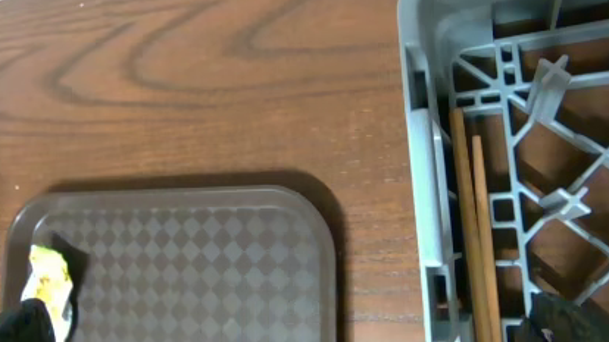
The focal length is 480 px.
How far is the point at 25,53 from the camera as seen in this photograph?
0.452m

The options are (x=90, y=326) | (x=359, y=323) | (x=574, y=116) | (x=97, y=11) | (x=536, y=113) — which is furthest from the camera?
(x=97, y=11)

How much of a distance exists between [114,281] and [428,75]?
29.0cm

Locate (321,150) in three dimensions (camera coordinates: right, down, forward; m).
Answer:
(0.011, -0.014, 0.328)

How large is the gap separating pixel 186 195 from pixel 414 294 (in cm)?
17.7

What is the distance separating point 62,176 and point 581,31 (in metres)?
0.403

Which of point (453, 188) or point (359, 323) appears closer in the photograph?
point (453, 188)

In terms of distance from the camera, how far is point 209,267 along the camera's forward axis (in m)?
0.344

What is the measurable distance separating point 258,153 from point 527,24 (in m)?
0.188

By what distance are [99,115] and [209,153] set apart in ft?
0.399

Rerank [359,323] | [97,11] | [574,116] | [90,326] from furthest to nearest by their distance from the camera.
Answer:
[97,11]
[90,326]
[359,323]
[574,116]

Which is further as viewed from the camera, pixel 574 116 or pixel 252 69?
pixel 252 69

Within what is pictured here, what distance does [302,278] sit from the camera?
1.043 ft

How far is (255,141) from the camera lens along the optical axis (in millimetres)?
348

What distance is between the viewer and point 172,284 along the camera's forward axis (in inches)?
13.92

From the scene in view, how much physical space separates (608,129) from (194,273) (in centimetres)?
27.7

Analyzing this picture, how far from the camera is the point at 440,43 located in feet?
0.845

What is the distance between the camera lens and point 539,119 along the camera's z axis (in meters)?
0.263

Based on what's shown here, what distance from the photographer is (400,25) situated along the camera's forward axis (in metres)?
0.216

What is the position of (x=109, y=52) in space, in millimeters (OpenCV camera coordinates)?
(-173, -105, 411)

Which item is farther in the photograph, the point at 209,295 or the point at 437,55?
the point at 209,295

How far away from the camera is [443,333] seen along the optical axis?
0.198 meters

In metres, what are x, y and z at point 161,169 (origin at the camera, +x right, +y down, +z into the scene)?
(-0.114, -0.001, 0.375)
